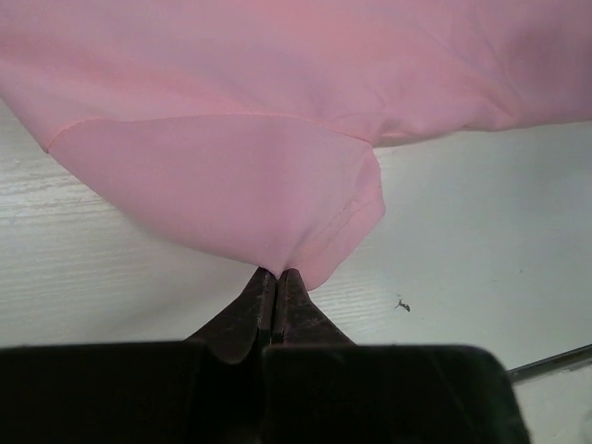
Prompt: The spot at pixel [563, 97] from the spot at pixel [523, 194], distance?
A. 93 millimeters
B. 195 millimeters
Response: A. 93 millimeters

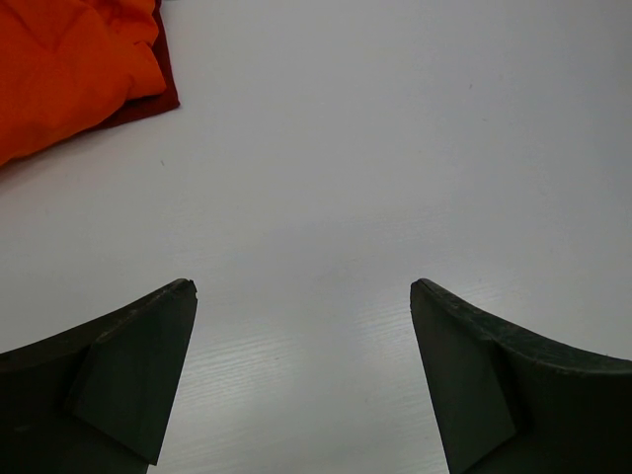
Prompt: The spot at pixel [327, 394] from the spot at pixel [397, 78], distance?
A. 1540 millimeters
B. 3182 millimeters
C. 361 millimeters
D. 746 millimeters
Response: C. 361 millimeters

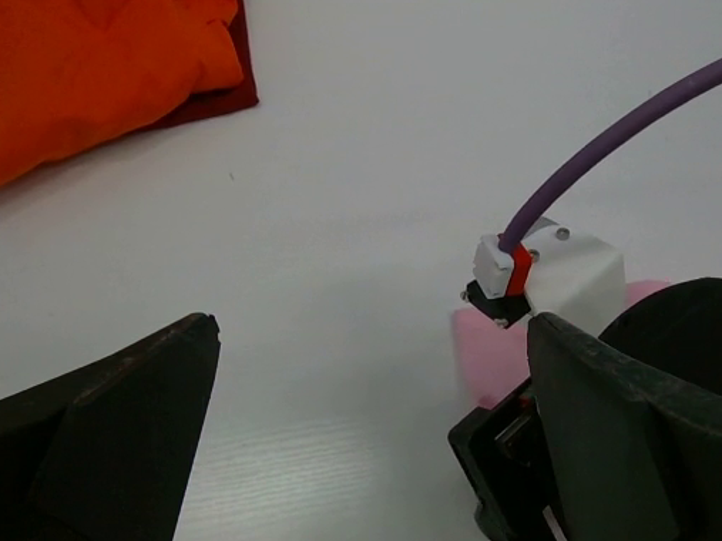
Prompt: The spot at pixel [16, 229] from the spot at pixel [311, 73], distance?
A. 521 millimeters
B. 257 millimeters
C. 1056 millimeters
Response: B. 257 millimeters

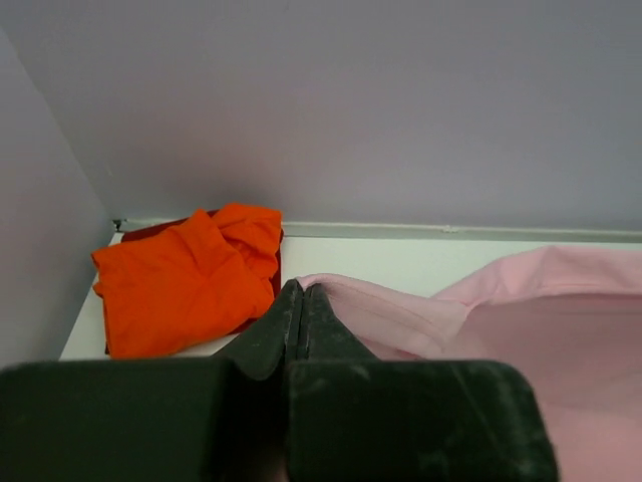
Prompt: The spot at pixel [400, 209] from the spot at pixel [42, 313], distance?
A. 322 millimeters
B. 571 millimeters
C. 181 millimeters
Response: B. 571 millimeters

